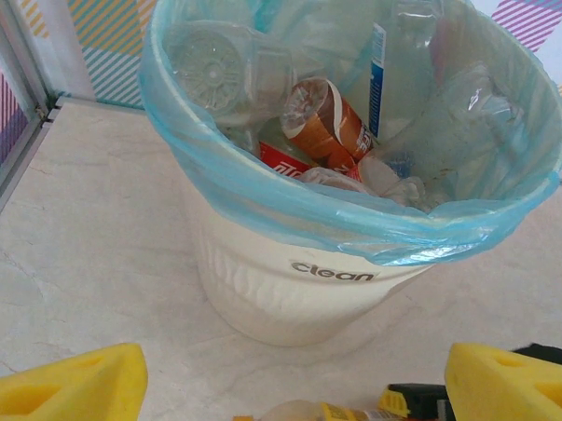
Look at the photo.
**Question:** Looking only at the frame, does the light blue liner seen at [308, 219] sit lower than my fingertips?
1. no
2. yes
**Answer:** 1. no

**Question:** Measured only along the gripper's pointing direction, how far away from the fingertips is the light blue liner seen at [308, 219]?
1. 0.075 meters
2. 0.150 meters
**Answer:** 1. 0.075 meters

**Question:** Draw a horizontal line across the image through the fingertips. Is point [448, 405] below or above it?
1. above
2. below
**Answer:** 2. below

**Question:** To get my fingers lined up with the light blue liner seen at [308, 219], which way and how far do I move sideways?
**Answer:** Right: 0.006 meters.

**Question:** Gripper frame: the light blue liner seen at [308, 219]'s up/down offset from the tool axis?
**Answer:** Up: 0.005 meters.

